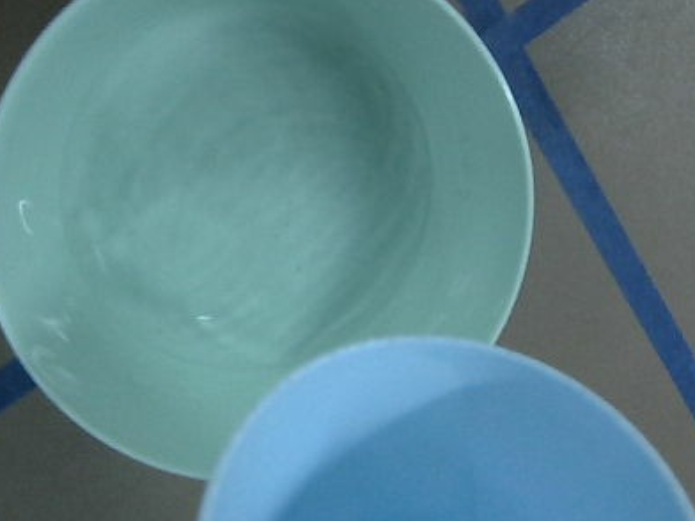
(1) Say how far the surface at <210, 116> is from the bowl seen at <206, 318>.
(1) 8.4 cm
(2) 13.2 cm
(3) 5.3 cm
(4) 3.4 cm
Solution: 3
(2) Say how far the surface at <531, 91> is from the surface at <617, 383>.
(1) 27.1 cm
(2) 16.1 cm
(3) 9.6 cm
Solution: 3
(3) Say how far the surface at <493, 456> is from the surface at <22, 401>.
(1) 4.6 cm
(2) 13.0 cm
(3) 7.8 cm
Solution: 2
